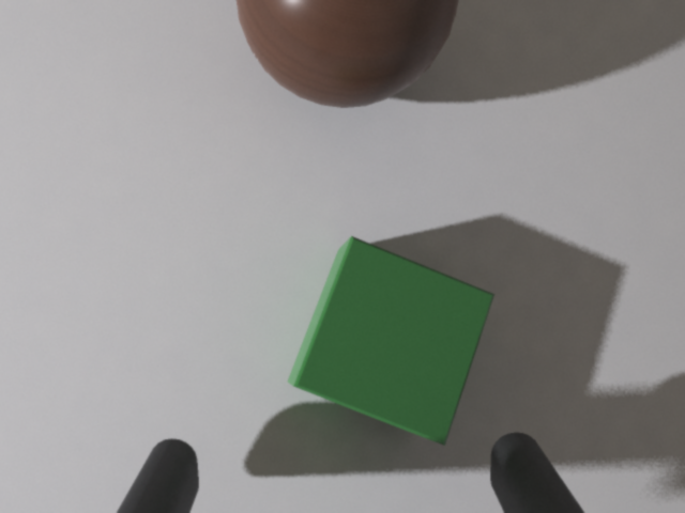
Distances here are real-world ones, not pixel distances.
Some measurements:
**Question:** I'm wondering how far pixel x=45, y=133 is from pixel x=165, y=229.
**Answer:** 4.3 cm

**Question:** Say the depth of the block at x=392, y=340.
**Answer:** 14.5 cm

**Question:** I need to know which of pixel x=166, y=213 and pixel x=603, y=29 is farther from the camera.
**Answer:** pixel x=603, y=29

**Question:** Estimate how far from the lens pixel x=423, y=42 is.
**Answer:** 13.8 cm

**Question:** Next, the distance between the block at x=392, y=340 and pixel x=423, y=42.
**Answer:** 7.0 cm

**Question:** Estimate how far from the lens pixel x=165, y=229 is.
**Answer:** 16.2 cm

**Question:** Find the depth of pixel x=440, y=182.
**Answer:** 17.7 cm

